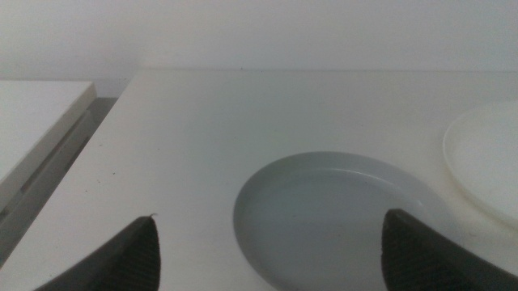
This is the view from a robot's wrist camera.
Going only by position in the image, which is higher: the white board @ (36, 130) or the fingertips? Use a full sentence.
The white board @ (36, 130) is higher in the image.
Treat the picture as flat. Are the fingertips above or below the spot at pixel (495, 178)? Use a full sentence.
The fingertips appear below the spot at pixel (495, 178) in the picture.
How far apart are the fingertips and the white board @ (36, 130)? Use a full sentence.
The white board @ (36, 130) is located 42.8 cm from the end effector's fingertips.
